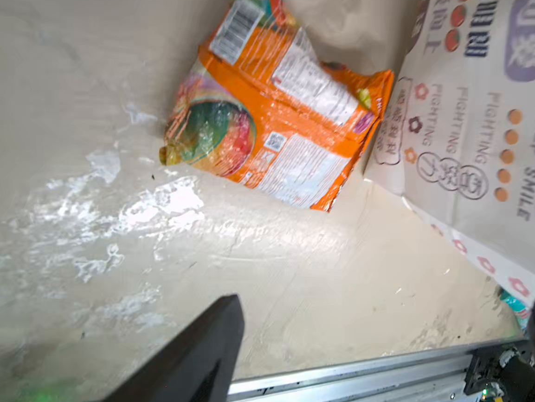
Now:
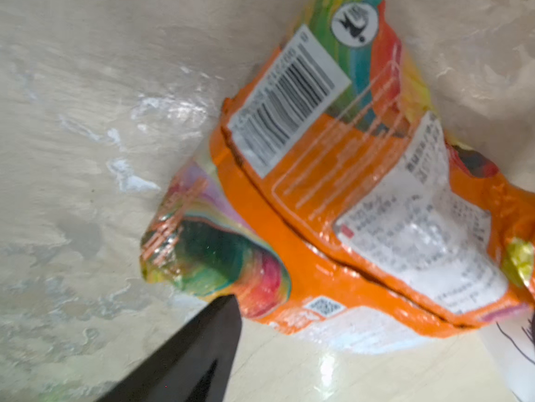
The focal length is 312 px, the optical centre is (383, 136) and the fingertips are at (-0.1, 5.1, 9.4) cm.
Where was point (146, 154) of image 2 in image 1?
[147, 95]
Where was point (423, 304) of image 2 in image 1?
[323, 123]
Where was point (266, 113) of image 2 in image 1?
[230, 33]
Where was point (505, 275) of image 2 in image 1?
[356, 99]
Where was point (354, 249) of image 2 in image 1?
[283, 89]
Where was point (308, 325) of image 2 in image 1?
[269, 166]
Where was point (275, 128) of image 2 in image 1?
[236, 39]
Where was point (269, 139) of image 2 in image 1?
[234, 45]
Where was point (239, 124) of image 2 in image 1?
[216, 44]
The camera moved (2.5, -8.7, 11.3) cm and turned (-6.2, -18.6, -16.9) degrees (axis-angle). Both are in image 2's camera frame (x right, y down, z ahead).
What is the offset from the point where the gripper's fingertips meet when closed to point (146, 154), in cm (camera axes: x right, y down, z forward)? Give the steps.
In image 1: (147, 95)
Lens distortion: small
Without the rotation = (147, 95) rotated by (6.2, 18.6, 16.9) degrees = (296, 24)
Shift in x = 296 - 146 = 150 px
Pixels from centre = 296 - 383 = -87 px
Depth = (focal length * move right - pixels from centre * move ahead) / shift = (312 * 2.5 - (-87) * 11.3) / 150 = (780 - (-983.1)) / 150 = 1763.1 / 150 = 11.8 cm
Right of the camera = (x - centre x) * depth / focal length = (146 - 383) * 11.8 / 312 = -9.0 cm
Down from the camera = (y - centre y) * depth / focal length = (154 - 136) * 11.8 / 312 = 0.7 cm
Offset = (right, down, depth) - fingertips = (-9.0, 0.7, 11.8) - (-0.1, 5.1, 9.4) = (-8.9, -4.4, 2.4) cm
If I closed now, would that point be between the fingertips? no
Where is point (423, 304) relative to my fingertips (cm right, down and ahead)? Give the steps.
In image 1: (323, 123)
Lens distortion: small
Without the rotation = (323, 123) rotated by (6.2, 18.6, 16.9) degrees = (435, 87)
Shift in y = 87 - 304 = -217 px
Pixels from centre = 87 - 136 = -49 px
Depth = (focal length * move down - pixels from centre * move ahead) / shift = (312 * (-8.7) - (-49) * 11.3) / (-217) = (-2714.4 - (-553.7)) / (-217) = -2160.7 / (-217) = 10.0 cm
Right of the camera ~ 1.3 cm
Down from the camera ~ 5.0 cm
Offset = (right, down, depth) - fingertips = (1.3, 5.0, 10.0) - (-0.1, 5.1, 9.4) = (1.4, -0.1, 0.6) cm
If I closed now, would that point be between the fingertips? maybe
